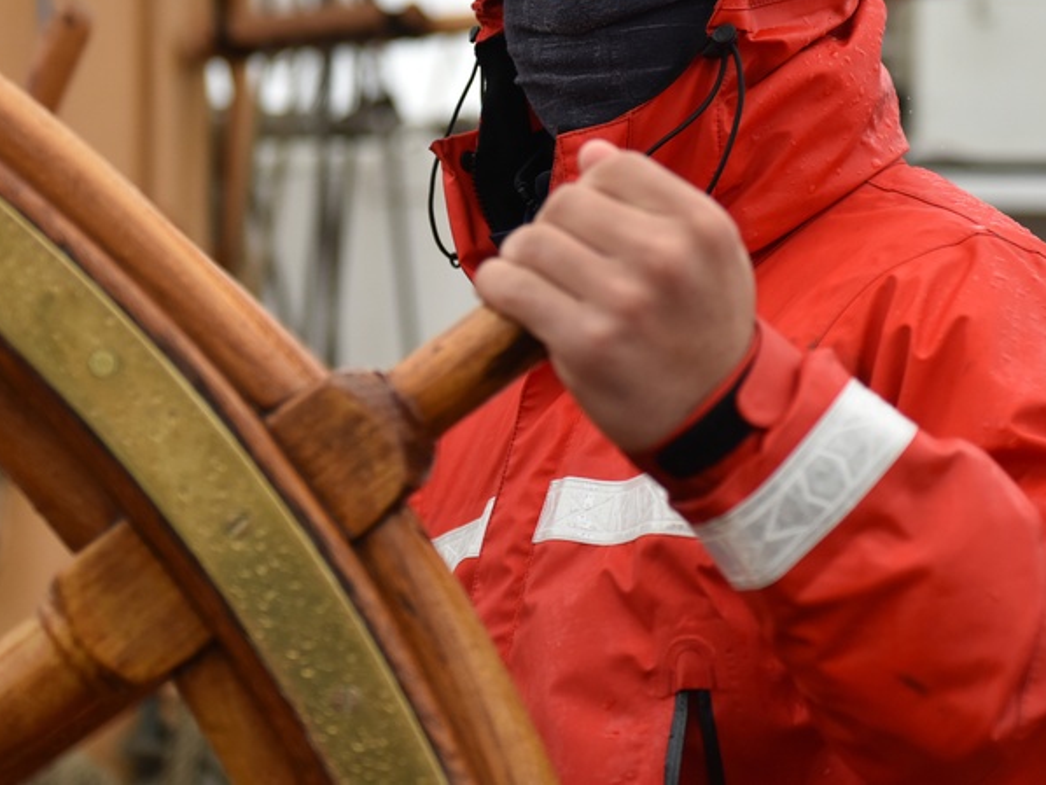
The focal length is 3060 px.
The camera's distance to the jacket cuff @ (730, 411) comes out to 1.34 m.
